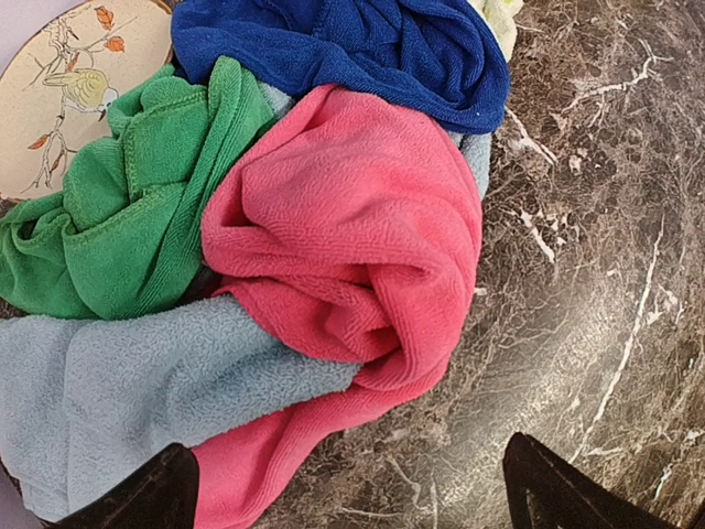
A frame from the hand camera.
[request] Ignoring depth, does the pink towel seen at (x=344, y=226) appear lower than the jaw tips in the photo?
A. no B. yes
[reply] A
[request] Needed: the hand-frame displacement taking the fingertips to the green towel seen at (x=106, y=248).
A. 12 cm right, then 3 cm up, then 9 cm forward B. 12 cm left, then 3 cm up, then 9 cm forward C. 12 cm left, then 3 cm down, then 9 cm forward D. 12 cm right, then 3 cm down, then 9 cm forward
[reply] B
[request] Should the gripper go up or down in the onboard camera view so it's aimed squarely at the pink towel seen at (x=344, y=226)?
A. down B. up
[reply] B
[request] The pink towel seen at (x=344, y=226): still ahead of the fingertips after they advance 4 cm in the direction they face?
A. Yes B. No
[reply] A
